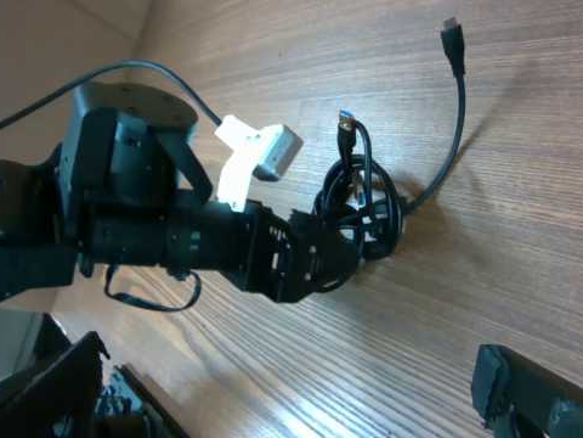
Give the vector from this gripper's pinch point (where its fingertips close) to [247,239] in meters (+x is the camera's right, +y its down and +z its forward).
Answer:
(-0.033, -0.020, 0.193)

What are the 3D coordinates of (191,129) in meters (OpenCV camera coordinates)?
(-0.062, -0.055, 0.244)

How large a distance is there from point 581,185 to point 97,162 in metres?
0.329

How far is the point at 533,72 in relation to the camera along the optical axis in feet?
1.059

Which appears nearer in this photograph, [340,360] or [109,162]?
[109,162]

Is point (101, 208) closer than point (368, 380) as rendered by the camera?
Yes

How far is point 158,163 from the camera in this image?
0.243 metres

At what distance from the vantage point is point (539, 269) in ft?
0.948

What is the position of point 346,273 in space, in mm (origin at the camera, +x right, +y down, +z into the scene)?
(46, 45, 325)

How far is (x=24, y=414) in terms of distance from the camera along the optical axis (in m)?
0.069

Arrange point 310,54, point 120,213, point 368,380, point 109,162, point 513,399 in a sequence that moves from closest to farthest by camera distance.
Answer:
1. point 513,399
2. point 109,162
3. point 120,213
4. point 368,380
5. point 310,54

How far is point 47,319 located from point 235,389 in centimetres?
205.4

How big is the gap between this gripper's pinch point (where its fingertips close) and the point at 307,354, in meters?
0.332

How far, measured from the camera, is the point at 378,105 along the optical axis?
42.1 cm

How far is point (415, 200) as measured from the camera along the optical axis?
1.197 ft

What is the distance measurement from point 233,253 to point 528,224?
227 millimetres

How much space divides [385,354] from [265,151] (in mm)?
209

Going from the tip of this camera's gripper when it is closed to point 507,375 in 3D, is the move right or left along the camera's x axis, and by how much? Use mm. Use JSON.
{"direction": "right", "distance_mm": 46}

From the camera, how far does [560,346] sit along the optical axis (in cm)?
27.0

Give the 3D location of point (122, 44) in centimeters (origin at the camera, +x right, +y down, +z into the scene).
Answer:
(-39.6, -40.8, 91.6)

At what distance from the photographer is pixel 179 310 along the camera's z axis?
0.564 meters

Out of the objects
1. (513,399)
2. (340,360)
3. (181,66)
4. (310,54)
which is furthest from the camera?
(181,66)

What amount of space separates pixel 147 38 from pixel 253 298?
2.376 feet

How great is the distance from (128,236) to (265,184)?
10.53 inches

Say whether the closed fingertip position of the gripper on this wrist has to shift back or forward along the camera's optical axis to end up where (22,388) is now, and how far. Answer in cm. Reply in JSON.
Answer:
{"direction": "back", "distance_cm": 2.6}

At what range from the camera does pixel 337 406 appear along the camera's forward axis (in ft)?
1.226
